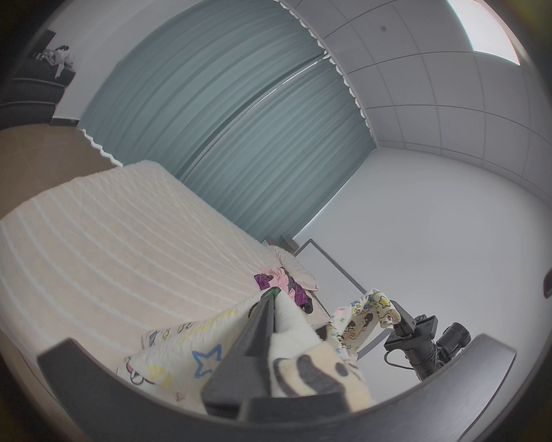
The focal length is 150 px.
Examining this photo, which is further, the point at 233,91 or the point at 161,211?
the point at 233,91

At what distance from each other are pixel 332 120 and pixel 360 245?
170.4 cm

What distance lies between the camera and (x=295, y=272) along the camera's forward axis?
1477 millimetres

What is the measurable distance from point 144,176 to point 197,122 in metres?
0.925

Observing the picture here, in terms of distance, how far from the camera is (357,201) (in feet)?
6.321

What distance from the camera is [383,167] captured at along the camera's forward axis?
1907 millimetres

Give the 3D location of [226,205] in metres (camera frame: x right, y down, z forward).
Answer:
(-0.588, -0.181, 1.772)

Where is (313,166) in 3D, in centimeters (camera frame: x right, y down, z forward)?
(53.1, -74.9, 196.8)

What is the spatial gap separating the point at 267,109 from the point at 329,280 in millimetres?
2047

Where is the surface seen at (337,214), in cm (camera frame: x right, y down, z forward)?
(89.4, -8.5, 205.3)

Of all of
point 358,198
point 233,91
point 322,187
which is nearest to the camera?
point 233,91

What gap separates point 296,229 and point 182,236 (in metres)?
1.872

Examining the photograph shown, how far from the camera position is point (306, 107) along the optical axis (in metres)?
1.584

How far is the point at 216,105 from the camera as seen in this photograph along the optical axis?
126.8 centimetres

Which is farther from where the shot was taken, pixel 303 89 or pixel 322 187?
pixel 322 187

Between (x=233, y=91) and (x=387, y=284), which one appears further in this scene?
(x=233, y=91)

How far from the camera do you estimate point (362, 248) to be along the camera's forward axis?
151.5 centimetres

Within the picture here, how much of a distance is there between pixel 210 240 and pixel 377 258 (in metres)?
1.555

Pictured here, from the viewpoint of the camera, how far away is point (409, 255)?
111.3cm

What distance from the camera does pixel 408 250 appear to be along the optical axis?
1.142 meters

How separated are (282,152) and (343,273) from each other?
1579 mm

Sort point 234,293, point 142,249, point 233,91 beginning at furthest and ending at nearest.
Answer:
1. point 233,91
2. point 234,293
3. point 142,249

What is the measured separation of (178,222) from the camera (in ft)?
2.390
